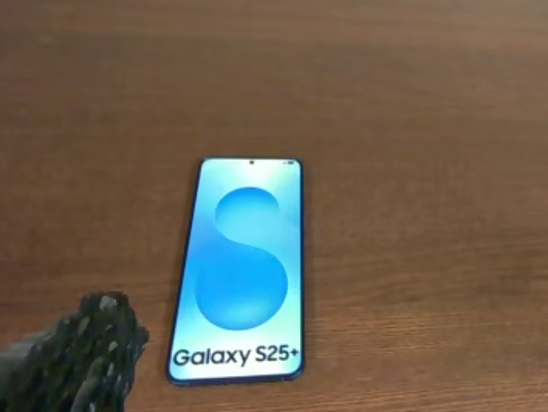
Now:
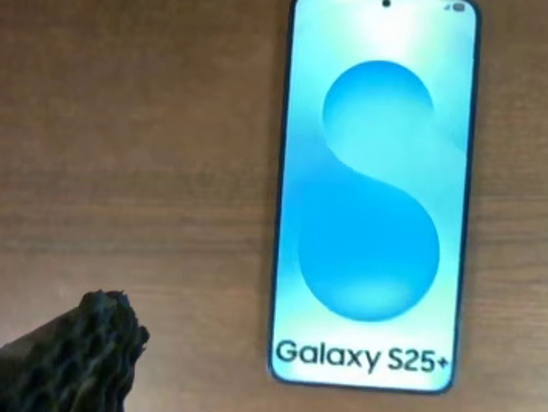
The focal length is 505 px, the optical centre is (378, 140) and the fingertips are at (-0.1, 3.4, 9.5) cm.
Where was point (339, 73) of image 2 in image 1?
[225, 193]
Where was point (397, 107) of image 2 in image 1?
[258, 208]
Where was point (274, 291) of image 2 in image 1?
[175, 321]
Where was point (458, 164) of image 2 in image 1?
[296, 234]
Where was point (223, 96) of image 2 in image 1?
[153, 213]
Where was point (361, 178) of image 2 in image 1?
[238, 245]
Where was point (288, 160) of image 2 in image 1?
[192, 239]
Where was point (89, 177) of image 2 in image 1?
[52, 263]
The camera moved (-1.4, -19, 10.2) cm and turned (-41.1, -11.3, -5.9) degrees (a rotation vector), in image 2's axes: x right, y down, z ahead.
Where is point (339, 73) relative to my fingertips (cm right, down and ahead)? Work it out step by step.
In image 1: (225, 193)
Lens distortion: small
With the camera's turn undone = (225, 193) rotated by (41.1, 11.3, 5.9) degrees = (328, -224)
Shift in y = -224 - 73 = -297 px
Pixels from centre = -224 - 140 = -364 px
Depth = (focal length * move down - pixels from centre * move ahead) / shift = (505 * (-19) - (-364) * 10.2) / (-297) = (-9595 - (-3712.8)) / (-297) = -5882.2 / (-297) = 19.8 cm
Right of the camera = (x - centre x) * depth / focal length = (339 - 378) * 19.8 / 505 = -1.5 cm
Down from the camera = (y - centre y) * depth / focal length = (73 - 140) * 19.8 / 505 = -2.6 cm
Offset = (right, down, depth) - fingertips = (-1.5, -2.6, 19.8) - (-0.1, 3.4, 9.5) = (-1.4, -6.0, 10.3) cm
Between the fingers? no
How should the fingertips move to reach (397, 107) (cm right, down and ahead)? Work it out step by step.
In image 1: (258, 208)
Lens distortion: small
With the camera's turn undone = (258, 208) rotated by (41.1, 11.3, 5.9) degrees = (366, -201)
Shift in y = -201 - 107 = -308 px
Pixels from centre = -201 - 140 = -341 px
Depth = (focal length * move down - pixels from centre * move ahead) / shift = (505 * (-19) - (-341) * 10.2) / (-308) = (-9595 - (-3478.2)) / (-308) = -6116.8 / (-308) = 19.9 cm
Right of the camera = (x - centre x) * depth / focal length = (397 - 378) * 19.9 / 505 = 0.7 cm
Down from the camera = (y - centre y) * depth / focal length = (107 - 140) * 19.9 / 505 = -1.3 cm
Offset = (right, down, depth) - fingertips = (0.7, -1.3, 19.9) - (-0.1, 3.4, 9.5) = (0.8, -4.7, 10.4) cm
Between the fingers? no
